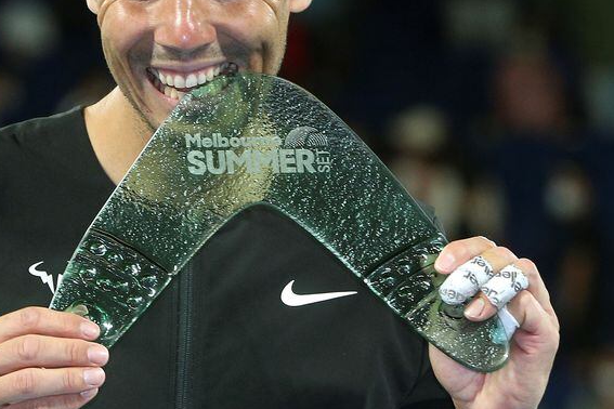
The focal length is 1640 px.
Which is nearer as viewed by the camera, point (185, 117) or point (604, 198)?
point (185, 117)

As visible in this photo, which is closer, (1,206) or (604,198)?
(1,206)

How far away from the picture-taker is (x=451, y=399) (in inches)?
97.7

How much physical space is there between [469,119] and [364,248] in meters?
8.39

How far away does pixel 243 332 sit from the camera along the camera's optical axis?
2417 mm

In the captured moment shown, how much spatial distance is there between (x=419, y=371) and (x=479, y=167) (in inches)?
266

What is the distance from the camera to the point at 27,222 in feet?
7.93

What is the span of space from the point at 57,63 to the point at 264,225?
7.91 m

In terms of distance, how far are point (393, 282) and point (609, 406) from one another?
609 cm

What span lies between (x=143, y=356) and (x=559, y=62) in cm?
837

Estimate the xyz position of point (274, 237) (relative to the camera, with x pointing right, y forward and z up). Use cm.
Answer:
(-5, 251, -5)

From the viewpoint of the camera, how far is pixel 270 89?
7.68 feet

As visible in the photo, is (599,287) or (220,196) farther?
(599,287)

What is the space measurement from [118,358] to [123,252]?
21 cm

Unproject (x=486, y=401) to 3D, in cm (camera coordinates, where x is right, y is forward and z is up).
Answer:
(24, 225, -27)

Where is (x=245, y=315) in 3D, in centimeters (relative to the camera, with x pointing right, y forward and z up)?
(-9, 243, -16)

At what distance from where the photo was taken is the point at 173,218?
7.47 ft

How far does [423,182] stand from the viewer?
8351 millimetres

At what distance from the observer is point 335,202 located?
2.35 m

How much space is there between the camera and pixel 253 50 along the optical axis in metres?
2.36

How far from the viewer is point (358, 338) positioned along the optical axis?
8.01 feet
